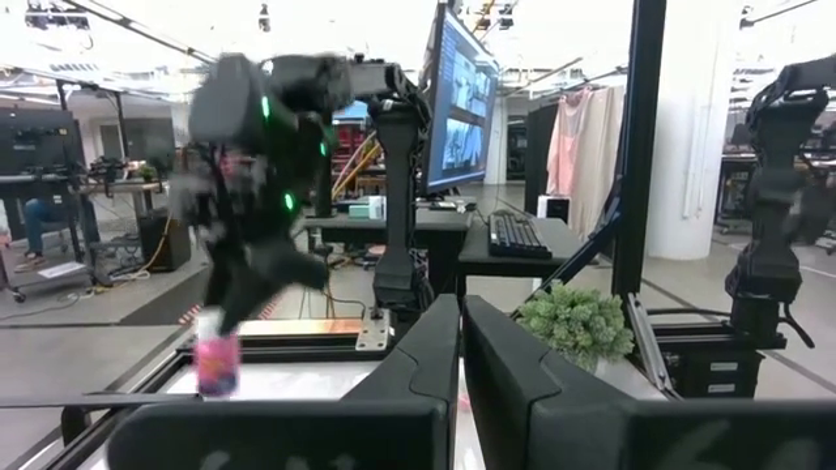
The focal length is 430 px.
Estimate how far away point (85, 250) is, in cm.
363.0
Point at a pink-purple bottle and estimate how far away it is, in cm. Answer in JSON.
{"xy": [216, 347], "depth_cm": 38.8}
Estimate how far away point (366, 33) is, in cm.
453.7
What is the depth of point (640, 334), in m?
0.638
